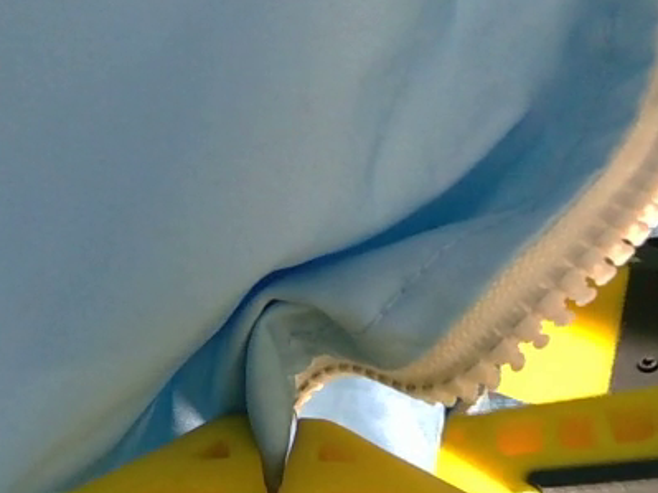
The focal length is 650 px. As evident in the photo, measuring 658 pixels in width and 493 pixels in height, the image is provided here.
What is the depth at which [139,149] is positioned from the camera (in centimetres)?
10.0

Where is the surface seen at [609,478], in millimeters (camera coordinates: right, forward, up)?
(50, 123, -42)

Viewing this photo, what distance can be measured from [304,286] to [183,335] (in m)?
0.021

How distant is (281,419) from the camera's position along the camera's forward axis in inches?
3.29

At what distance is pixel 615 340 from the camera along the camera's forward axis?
19.3 centimetres

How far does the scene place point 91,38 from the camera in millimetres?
94

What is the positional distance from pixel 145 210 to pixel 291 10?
0.041 metres

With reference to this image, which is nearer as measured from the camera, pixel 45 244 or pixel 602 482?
pixel 45 244

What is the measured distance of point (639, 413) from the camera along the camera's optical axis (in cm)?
13.5

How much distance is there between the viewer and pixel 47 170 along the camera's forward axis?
0.094 meters

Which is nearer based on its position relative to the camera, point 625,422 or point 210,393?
point 210,393

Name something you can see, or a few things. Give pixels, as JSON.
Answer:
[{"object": "zipper", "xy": [609, 264]}]

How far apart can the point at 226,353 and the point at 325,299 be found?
1.9cm

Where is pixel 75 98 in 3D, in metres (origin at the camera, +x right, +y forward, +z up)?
(-0.039, 0.095, 0.023)

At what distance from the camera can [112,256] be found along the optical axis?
100 mm

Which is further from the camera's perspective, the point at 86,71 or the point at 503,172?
the point at 503,172

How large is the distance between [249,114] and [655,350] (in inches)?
5.73

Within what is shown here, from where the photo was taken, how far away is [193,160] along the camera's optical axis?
0.339 ft
